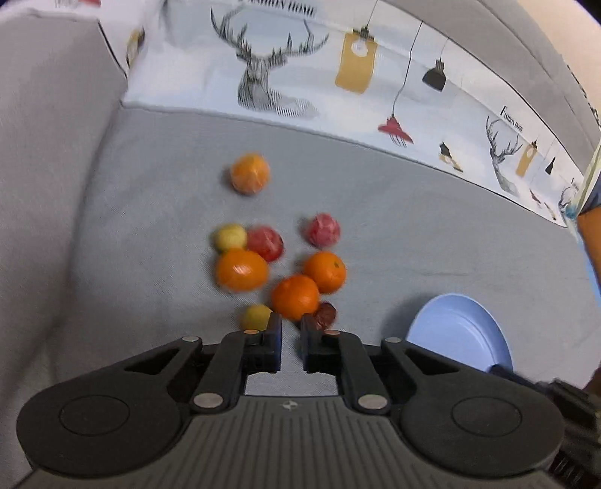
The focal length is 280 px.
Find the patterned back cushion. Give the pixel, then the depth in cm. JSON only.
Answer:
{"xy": [301, 75], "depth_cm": 38.3}

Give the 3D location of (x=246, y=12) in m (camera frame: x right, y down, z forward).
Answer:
(-0.072, -0.361, 0.308)

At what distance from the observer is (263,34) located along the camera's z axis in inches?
13.52

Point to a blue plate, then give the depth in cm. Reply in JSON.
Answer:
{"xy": [462, 335], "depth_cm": 26.8}

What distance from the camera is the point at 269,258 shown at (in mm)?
232

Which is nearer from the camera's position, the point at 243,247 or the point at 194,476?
the point at 194,476

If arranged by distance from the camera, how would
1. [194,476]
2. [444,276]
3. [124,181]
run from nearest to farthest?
[194,476] → [124,181] → [444,276]

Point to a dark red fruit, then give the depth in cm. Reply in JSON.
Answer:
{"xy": [325, 315], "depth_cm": 22.1}

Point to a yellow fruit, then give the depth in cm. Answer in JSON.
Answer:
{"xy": [230, 237], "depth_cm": 22.0}

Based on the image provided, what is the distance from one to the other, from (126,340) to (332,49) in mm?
480

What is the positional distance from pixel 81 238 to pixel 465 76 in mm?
680

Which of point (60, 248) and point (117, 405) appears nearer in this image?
point (117, 405)

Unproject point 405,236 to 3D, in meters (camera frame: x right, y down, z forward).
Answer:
(0.135, -0.017, 0.322)

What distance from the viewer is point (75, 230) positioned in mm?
190

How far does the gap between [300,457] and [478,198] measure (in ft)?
1.836

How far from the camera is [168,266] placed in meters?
0.210

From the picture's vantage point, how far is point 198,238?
23.2 centimetres

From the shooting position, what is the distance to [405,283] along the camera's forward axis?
11.25 inches

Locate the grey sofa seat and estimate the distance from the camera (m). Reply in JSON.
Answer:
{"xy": [413, 233], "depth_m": 0.330}

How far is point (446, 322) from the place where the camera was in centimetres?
26.8

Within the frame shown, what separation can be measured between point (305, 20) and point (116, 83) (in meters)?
0.305

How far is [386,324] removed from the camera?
25.2cm
